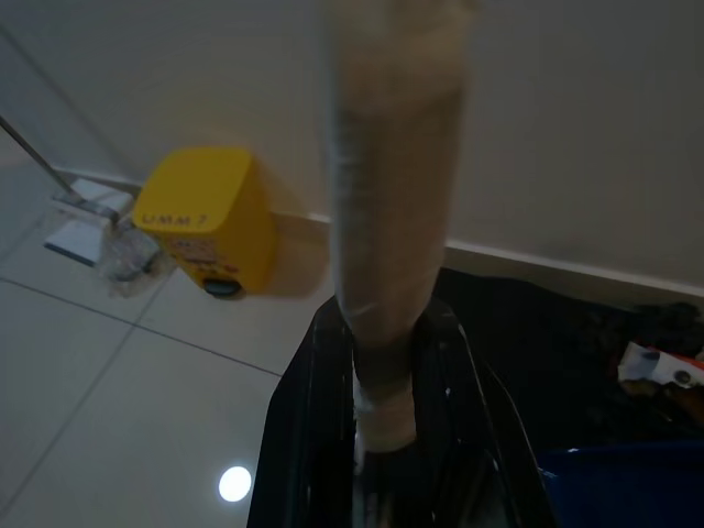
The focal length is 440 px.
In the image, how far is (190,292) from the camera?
1060 millimetres

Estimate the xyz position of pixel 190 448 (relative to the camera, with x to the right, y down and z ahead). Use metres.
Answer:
(-0.320, 0.357, 0.858)

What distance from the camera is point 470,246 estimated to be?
0.87 m

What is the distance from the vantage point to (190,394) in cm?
92.2

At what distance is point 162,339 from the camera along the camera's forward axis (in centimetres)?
101.0

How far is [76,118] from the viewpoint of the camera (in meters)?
1.00

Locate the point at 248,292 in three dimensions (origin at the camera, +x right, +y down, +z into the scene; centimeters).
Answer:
(-24.4, 5.8, 101.7)

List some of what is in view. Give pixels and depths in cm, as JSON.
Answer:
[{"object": "broom", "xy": [391, 220], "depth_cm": 6.4}]

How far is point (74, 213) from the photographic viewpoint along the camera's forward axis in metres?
1.21

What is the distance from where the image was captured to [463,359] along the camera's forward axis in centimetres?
7.2

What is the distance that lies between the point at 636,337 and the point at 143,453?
956 mm

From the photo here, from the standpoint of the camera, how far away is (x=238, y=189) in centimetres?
86.4

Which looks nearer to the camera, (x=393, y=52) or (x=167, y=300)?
(x=393, y=52)

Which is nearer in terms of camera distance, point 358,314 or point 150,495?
point 358,314

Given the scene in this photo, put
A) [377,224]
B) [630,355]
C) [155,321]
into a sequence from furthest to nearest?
[155,321] → [630,355] → [377,224]

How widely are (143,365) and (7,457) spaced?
325mm

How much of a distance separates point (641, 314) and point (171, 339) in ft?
3.17

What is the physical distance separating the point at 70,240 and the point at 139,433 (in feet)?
2.00
